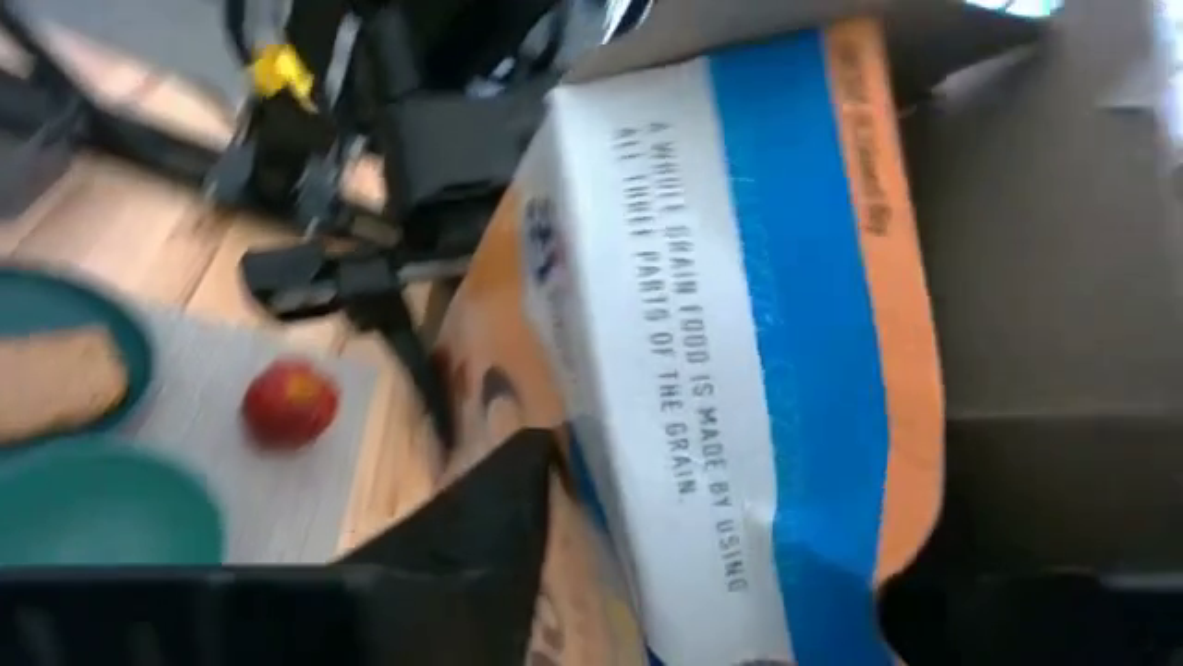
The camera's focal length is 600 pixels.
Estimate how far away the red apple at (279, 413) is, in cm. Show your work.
Actual size ≈ 7.4 cm
Edges: (255, 438), (322, 372)
Apparent size = √((322 - 255)² + (438 - 372)²) = 94 px
Distance = focal length · actual size / apparent size = 600 · 7.4 / 94 = 47.2 cm
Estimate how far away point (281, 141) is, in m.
0.632
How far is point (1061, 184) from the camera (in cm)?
8.9
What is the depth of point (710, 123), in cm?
8.0
